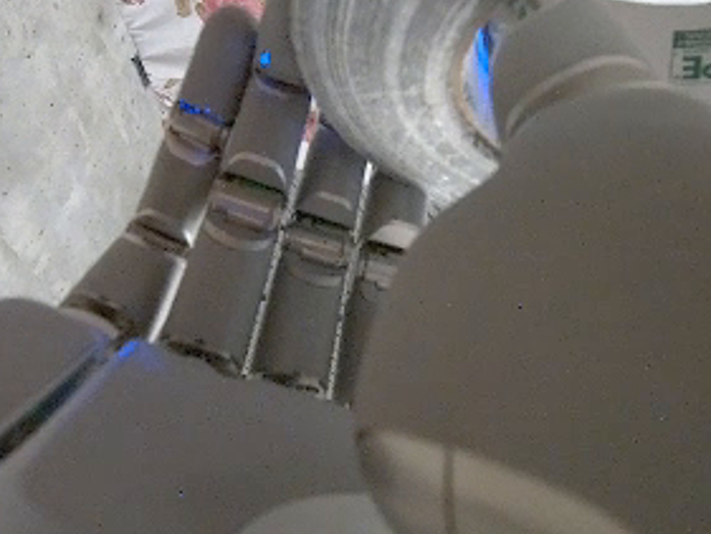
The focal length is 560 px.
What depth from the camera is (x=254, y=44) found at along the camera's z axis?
0.409ft

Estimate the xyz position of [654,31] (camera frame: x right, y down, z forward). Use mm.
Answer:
(65, -48, 127)

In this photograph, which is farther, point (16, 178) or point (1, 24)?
point (16, 178)

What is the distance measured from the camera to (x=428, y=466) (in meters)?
0.04

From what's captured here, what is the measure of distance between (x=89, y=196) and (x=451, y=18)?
0.94m

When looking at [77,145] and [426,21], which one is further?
[77,145]

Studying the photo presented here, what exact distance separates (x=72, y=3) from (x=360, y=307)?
802 millimetres

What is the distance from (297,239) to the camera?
12.7cm

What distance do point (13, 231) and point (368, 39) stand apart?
0.79 meters

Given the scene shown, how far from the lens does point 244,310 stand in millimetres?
114

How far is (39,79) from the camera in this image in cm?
70.6

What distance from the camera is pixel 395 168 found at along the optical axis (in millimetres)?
131

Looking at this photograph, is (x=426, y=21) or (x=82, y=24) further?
(x=82, y=24)

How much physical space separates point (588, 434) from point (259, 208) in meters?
0.09

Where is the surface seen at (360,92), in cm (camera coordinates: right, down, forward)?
(0.1, -2.8, 9.8)

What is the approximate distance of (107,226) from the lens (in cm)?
97.3

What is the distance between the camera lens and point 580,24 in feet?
0.28
